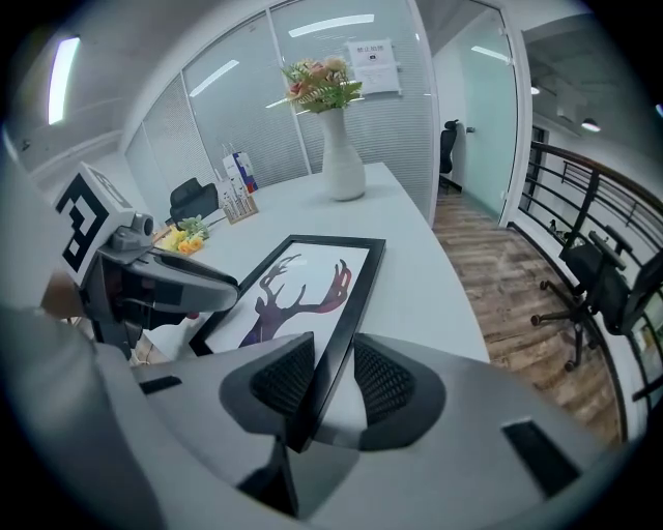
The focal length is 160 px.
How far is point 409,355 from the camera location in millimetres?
69

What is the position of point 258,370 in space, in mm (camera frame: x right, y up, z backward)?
(-34, -49, -58)

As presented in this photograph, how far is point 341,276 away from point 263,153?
1.71 meters

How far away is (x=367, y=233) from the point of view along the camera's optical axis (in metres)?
0.23

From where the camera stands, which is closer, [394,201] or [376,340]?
[376,340]

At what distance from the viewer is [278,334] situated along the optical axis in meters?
0.13

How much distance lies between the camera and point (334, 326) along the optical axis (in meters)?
0.13

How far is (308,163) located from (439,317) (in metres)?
1.56

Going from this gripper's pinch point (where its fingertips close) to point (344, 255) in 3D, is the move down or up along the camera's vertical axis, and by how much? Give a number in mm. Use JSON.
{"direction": "up", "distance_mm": 60}

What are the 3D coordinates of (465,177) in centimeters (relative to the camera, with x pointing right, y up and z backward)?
(203.7, 129.7, -182.6)

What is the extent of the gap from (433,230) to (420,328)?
1707 millimetres

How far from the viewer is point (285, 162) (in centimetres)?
132.5

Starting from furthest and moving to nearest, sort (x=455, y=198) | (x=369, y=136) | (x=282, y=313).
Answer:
(x=455, y=198), (x=369, y=136), (x=282, y=313)

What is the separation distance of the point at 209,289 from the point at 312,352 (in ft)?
0.34

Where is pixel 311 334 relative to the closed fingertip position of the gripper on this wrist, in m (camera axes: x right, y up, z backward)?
(-0.010, -0.001, -0.001)

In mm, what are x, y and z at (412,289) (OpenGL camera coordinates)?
(75, -27, -140)

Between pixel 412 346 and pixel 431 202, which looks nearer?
pixel 412 346

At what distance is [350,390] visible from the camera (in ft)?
0.28

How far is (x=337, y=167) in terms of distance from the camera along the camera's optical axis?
0.31 m

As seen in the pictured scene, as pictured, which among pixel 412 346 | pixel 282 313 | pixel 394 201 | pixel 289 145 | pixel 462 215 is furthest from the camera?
pixel 462 215

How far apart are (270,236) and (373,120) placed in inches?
54.30

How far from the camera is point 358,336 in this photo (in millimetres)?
101

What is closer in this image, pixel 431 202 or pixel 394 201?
pixel 394 201

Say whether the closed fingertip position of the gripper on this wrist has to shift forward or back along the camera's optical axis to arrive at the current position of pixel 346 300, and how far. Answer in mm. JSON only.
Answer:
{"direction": "forward", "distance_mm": 31}

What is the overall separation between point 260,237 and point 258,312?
0.678ft

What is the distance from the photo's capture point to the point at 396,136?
105.2 cm

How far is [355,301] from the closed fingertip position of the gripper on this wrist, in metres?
0.04
